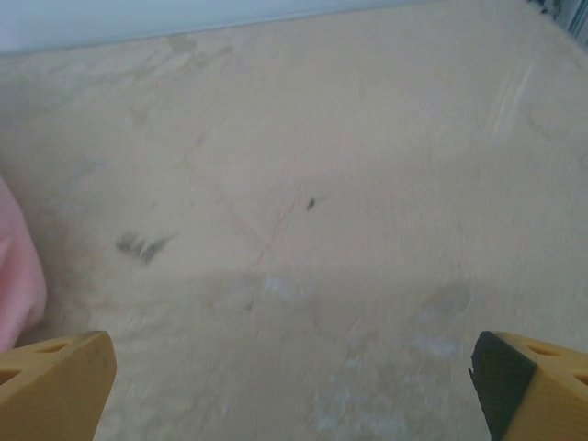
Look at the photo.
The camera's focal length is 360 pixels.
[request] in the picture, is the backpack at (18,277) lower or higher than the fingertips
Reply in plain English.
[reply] In the picture, the backpack at (18,277) appears higher than the fingertips.
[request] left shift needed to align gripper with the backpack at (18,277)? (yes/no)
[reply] yes
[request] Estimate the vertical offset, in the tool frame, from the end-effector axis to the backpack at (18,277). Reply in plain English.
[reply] The TCP, moving up or down in the end effector's frame to center on the backpack at (18,277), needs to go 27 mm down.
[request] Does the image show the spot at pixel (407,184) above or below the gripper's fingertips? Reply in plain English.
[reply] The spot at pixel (407,184) appears above the gripper's fingertips in the image.
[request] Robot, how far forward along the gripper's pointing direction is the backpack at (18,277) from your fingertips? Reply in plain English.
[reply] The approach depth from the fingertips to the backpack at (18,277) is about 72 mm.
